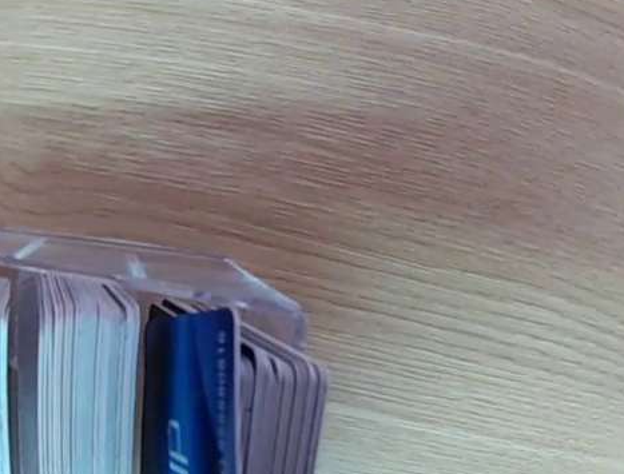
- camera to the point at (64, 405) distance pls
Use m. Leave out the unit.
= 0.097
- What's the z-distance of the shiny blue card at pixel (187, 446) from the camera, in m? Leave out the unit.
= 0.094
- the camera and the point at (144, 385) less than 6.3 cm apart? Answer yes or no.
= no
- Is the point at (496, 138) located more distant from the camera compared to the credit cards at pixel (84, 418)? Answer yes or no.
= yes
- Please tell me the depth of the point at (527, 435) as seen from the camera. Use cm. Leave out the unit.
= 16.6
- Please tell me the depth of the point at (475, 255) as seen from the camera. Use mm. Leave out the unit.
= 164
